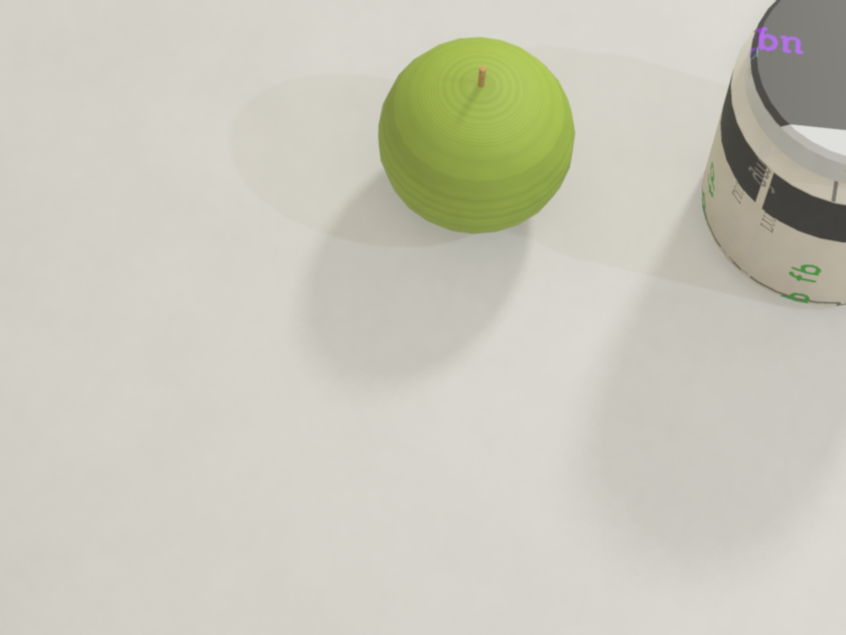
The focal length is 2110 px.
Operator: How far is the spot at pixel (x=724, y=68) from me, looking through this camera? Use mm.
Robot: roughly 828 mm
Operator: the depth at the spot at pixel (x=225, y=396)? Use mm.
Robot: roughly 755 mm
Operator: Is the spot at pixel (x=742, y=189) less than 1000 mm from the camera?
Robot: yes
